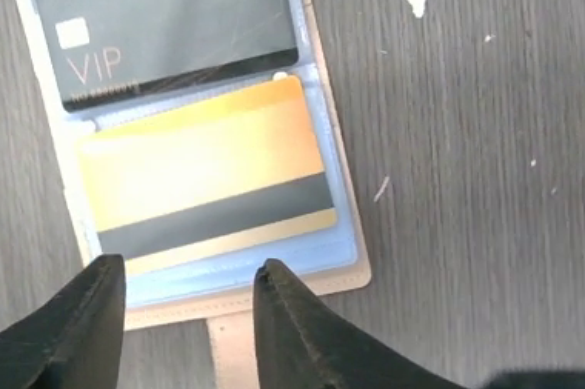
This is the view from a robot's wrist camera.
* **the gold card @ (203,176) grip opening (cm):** 5.3
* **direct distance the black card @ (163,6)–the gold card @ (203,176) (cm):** 5.9
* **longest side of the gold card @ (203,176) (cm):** 8.4
